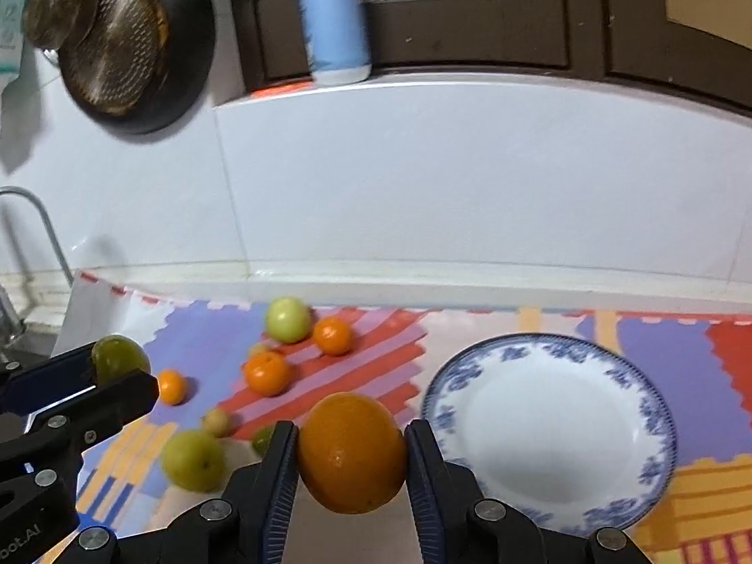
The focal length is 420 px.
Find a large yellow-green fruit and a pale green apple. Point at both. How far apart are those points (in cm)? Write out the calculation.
Large yellow-green fruit: pixel (191, 459), depth ~ 27.0 cm
Pale green apple: pixel (286, 318), depth ~ 41.7 cm
Gap in the image plane ~ 11.2 cm
Depth gap = 41.7 - 27.0 = 14.7 cm
Distance = sqrt(gap in the image plane**2 + depth gap**2) = sqrt(11.2**2 + 14.7**2) = 18.5 cm
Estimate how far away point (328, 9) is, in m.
0.30
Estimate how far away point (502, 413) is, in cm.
31.8
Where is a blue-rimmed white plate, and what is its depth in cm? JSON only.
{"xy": [540, 436], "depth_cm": 29.3}
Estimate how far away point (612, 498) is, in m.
0.23
